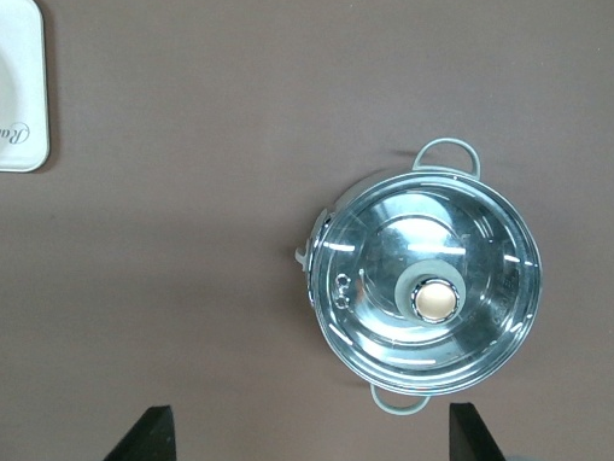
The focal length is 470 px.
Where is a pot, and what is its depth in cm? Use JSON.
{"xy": [421, 263], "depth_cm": 46.5}
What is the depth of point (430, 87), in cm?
58.8
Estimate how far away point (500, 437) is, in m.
0.656
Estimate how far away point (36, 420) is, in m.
0.652
